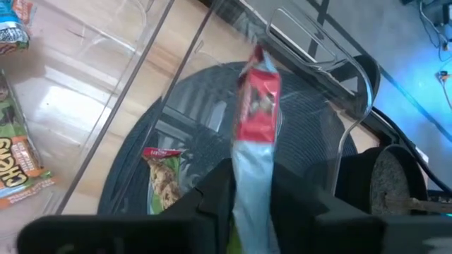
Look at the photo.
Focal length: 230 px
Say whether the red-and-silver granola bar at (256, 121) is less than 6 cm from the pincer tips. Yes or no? yes
